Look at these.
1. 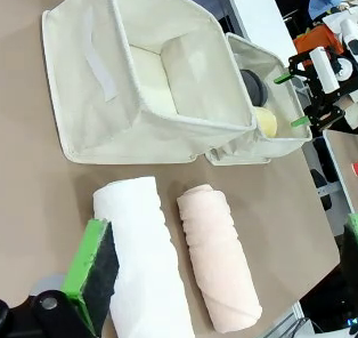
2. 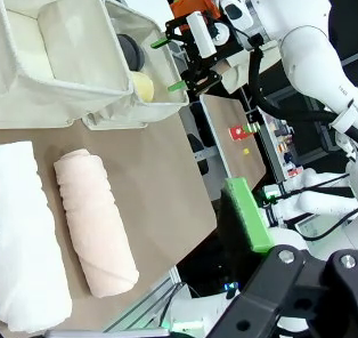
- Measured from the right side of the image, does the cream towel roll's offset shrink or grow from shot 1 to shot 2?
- Grow.
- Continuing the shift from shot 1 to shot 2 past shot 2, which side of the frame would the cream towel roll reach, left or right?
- Left.
